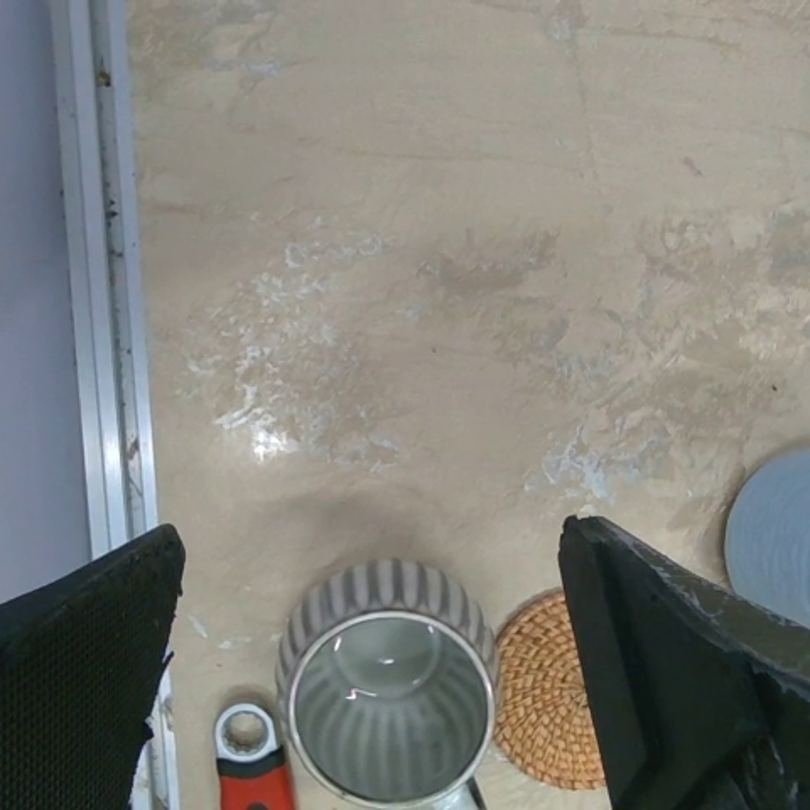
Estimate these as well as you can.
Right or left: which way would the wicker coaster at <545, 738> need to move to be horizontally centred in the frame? Left.
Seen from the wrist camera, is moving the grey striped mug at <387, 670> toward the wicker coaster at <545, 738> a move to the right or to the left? Right.
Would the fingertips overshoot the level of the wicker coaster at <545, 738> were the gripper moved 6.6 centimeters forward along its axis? Yep.
